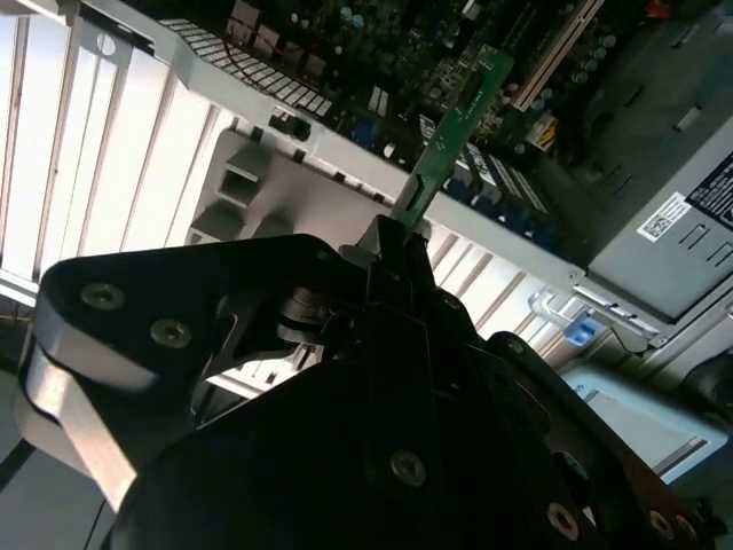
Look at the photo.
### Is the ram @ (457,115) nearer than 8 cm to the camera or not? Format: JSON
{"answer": false}

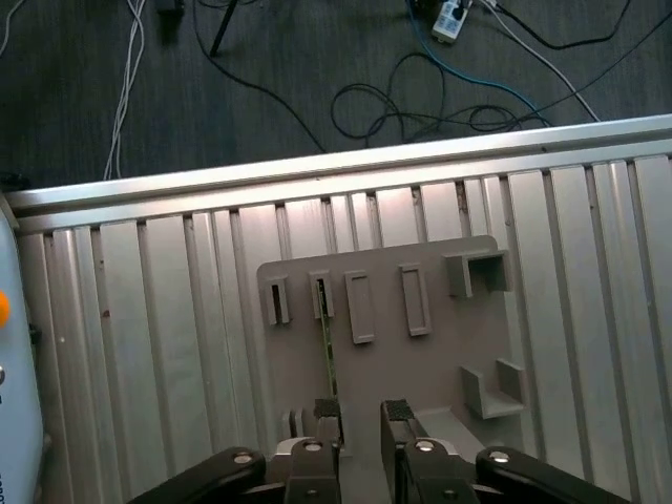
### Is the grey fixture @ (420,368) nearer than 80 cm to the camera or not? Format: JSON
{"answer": true}

